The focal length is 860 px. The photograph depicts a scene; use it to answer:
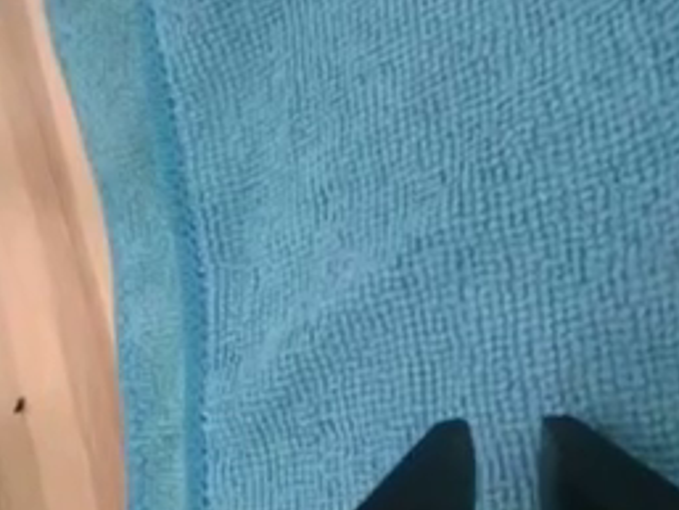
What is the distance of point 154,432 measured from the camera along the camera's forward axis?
0.549 ft

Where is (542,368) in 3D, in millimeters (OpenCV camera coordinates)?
(26, 14, 105)

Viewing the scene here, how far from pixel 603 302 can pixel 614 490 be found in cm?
2.7

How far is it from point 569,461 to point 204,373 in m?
0.084

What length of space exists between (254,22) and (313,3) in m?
0.015

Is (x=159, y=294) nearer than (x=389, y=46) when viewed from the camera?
No

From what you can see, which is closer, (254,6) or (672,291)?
(672,291)

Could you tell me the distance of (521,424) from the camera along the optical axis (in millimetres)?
107

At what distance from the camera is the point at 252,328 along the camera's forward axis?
0.148 m

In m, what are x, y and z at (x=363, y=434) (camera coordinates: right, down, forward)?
(0.004, 0.027, 0.126)

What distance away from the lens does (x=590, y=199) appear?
103mm

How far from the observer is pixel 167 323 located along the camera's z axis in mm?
167

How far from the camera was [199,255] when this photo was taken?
161mm

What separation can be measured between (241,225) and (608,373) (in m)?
0.075

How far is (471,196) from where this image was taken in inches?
4.54

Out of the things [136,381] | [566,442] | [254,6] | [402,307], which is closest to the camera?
[566,442]

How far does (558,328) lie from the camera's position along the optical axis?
0.104 m

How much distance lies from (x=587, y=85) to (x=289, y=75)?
0.057 meters

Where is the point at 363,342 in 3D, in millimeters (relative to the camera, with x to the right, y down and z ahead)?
(4, 13, 127)

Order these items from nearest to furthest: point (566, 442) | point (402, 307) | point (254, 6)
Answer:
1. point (566, 442)
2. point (402, 307)
3. point (254, 6)

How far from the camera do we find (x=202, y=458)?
0.155 m

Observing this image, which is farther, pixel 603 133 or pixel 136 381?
pixel 136 381

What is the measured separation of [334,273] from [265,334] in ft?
0.063
